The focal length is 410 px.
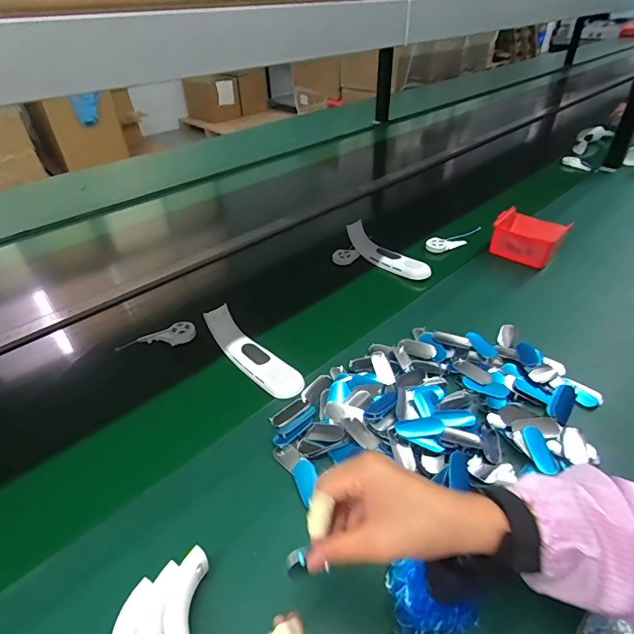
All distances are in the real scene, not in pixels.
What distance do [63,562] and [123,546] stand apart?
5.5 centimetres

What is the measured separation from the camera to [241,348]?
0.625 m

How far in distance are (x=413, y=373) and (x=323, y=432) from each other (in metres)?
0.157

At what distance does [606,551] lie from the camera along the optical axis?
30.1 centimetres

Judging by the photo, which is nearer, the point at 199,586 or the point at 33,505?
the point at 199,586

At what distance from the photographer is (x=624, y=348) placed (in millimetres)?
648

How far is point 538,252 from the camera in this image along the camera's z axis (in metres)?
0.767

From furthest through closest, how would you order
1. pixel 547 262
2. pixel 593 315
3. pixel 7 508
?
1. pixel 547 262
2. pixel 593 315
3. pixel 7 508

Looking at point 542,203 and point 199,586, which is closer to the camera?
point 199,586

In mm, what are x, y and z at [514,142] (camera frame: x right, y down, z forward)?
(631, -558, 1293)

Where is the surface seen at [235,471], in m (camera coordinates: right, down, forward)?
(-0.096, 0.184, 0.482)

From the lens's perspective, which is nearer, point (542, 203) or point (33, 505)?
point (33, 505)

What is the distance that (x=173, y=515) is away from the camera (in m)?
0.443

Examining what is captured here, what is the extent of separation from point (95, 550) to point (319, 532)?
0.267 metres

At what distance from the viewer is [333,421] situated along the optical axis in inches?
20.11

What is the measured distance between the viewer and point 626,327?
0.662 metres

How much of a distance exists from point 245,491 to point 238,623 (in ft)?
0.401

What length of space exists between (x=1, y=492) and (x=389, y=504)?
476 mm

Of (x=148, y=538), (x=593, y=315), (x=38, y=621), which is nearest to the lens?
(x=38, y=621)

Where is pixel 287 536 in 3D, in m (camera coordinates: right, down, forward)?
(-0.030, 0.229, 0.422)

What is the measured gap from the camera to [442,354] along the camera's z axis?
60.4cm

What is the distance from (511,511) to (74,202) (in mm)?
2639

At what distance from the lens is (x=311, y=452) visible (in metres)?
0.491
